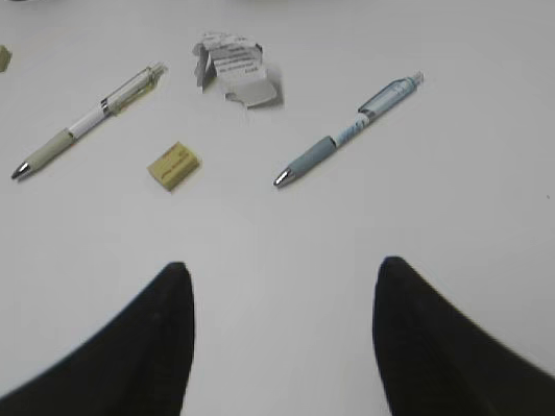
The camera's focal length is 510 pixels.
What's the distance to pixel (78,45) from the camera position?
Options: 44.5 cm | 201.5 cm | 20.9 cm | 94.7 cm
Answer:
44.5 cm
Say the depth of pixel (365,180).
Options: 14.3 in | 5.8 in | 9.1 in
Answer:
14.3 in
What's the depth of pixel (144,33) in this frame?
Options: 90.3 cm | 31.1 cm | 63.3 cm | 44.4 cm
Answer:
44.4 cm
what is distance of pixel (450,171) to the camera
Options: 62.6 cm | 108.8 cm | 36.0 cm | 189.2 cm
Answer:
36.0 cm
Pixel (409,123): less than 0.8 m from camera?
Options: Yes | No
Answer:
Yes
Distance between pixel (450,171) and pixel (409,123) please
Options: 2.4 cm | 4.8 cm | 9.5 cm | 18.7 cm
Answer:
4.8 cm
